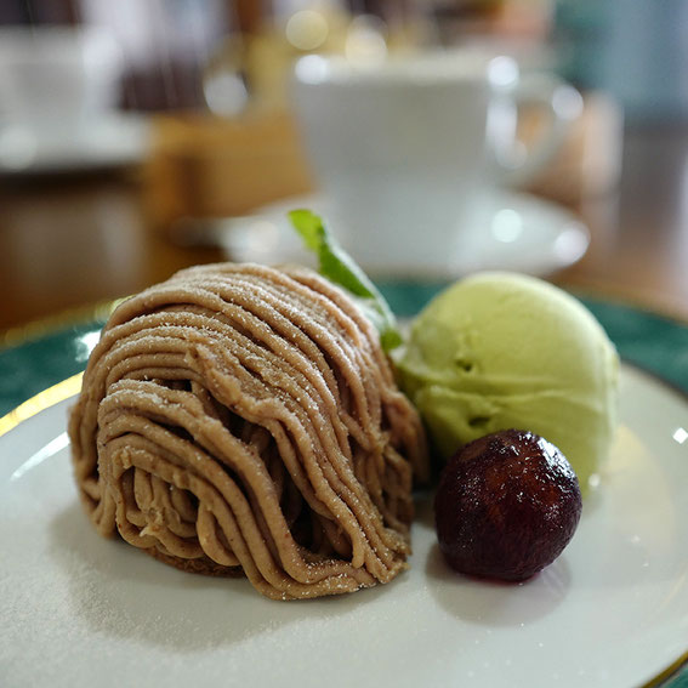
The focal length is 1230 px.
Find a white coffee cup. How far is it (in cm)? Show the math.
Pixel: (420, 148)
Edges: (316, 177), (578, 102)
Size in the image = √((578 − 316)² + (177 − 102)²) = 273 px
Real size ≈ 9.0 cm
Distance = focal length × real size ÷ size in the image = 1230 × 9.0 ÷ 273 = 40.5 cm
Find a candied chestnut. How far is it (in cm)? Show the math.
Pixel: (506, 506)
Edges: (458, 570), (552, 444)
Size in the image = √((552 − 458)² + (570 − 444)²) = 157 px
Real size ≈ 3.3 cm
Distance = focal length × real size ÷ size in the image = 1230 × 3.3 ÷ 157 = 25.9 cm
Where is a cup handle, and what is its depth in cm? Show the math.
Pixel: (547, 140)
Edges: (513, 186), (558, 79)
Size in the image = √((558 − 513)² + (186 − 79)²) = 116 px
Real size ≈ 3.9 cm
Distance = focal length × real size ÷ size in the image = 1230 × 3.9 ÷ 116 = 41.4 cm
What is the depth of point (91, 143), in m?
0.571
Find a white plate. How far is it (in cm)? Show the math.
Pixel: (482, 243)
Edges: (198, 232), (587, 239)
Size in the image = √((587 − 198)² + (239 − 232)²) = 389 px
Real size ≈ 13.5 cm
Distance = focal length × real size ÷ size in the image = 1230 × 13.5 ÷ 389 = 42.7 cm
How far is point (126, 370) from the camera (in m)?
0.260
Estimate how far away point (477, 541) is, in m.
0.252
